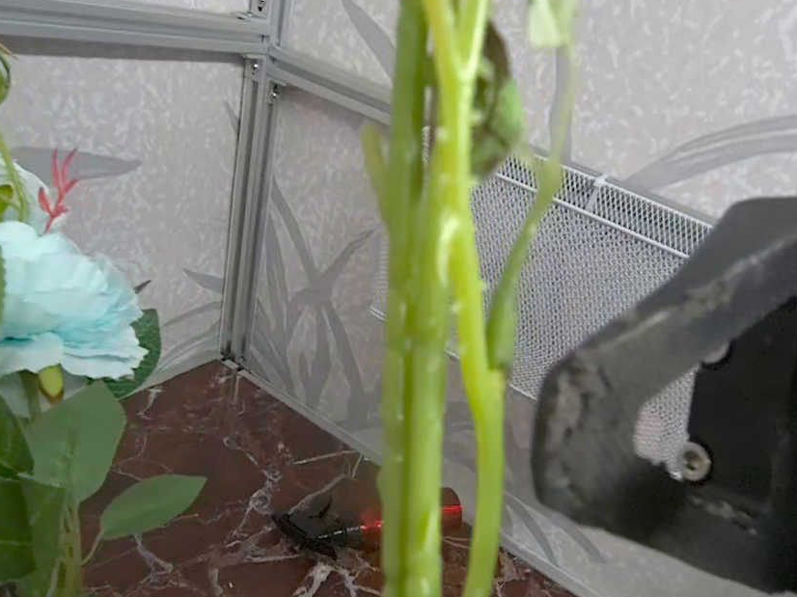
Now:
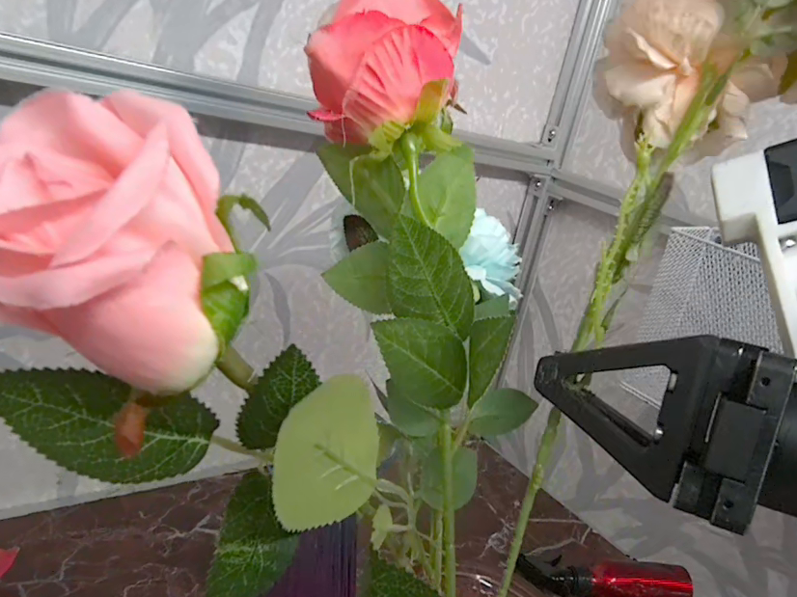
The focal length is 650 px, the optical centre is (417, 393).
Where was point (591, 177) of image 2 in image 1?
[317, 58]
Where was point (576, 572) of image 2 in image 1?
[344, 524]
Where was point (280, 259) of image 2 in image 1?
out of view
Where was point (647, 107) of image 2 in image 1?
moved
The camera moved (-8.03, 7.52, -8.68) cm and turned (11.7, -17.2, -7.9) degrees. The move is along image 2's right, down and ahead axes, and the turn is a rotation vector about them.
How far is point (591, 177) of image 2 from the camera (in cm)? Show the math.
Same point in image 1: (317, 58)
Lens distortion: small, but non-square pixels can throw off triangulation
Estimated depth: about 88.1 cm
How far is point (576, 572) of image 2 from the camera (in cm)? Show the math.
Same point in image 1: (344, 524)
Lens distortion: small, but non-square pixels can throw off triangulation
Estimated depth: about 70.3 cm
